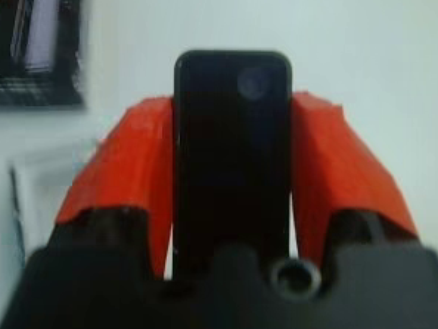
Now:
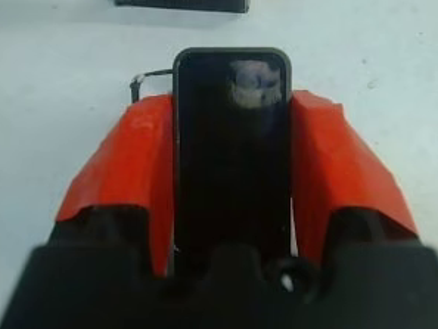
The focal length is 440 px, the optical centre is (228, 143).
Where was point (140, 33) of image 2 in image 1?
[14, 133]
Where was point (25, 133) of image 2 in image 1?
out of view
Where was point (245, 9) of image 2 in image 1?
[88, 109]
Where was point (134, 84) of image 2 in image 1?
[14, 169]
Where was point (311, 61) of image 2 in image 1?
hidden
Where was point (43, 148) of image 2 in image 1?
out of view
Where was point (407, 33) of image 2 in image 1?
hidden
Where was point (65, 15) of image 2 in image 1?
out of view
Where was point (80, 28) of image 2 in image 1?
out of view
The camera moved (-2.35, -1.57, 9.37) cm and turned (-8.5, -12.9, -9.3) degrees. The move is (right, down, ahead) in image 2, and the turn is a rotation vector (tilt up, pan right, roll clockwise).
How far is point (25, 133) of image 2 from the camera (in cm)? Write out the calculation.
Match in image 1: out of view, so can't triangulate
Depth by eye ≈ 15.9 cm
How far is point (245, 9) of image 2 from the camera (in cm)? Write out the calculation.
Match in image 1: (88, 109)
Lens distortion: small
With the camera's turn undone = (88, 109) rotated by (8.5, 12.9, 9.3) degrees = (201, 31)
Disparity in x = 201 − 245 = -44 px
Pixels from centre = 201 − 228 = -27 px
Depth = (focal length × move right − pixels from centre × move ahead) / disparity = (440 × (-2.35) − (-27) × 9.37) / (-44) = (-1034 − (-252.99)) / (-44) = -781.01 / (-44) = 17.8 cm
